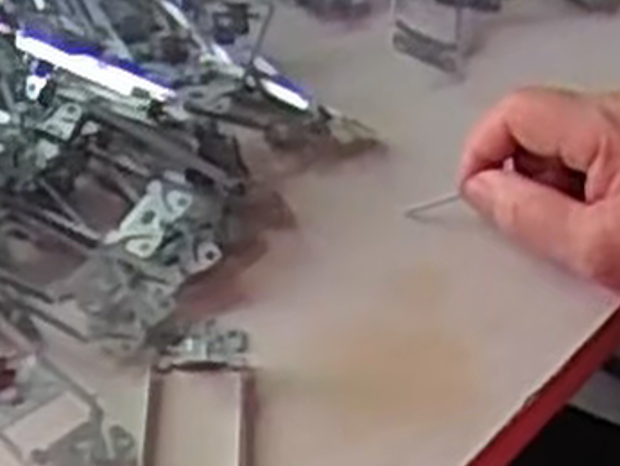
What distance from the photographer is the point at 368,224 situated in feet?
1.96

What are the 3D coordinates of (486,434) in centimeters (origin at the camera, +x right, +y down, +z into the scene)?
(6.3, 7.2, 50.7)

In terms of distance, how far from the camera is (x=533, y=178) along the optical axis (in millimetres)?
574

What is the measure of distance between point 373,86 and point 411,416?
7.80 inches

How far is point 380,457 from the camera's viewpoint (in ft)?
1.66

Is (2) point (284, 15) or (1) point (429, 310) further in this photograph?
(2) point (284, 15)

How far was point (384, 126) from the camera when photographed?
64.0 centimetres

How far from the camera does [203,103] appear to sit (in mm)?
616

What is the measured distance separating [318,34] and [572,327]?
22.0 cm

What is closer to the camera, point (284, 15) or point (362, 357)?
point (362, 357)

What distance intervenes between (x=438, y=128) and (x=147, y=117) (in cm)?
13.4

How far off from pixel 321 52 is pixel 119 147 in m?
0.12

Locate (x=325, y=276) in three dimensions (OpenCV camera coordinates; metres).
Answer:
(0.006, 0.018, 0.576)

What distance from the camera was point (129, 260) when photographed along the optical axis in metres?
0.56

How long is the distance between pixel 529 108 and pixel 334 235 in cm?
9.8

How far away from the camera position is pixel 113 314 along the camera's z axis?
0.54 meters

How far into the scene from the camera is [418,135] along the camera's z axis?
64.0 cm

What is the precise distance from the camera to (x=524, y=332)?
544 mm

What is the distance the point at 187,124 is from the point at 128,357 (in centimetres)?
10.8

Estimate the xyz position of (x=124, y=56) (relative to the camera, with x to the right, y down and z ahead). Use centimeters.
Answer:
(-8.1, -7.7, 62.7)
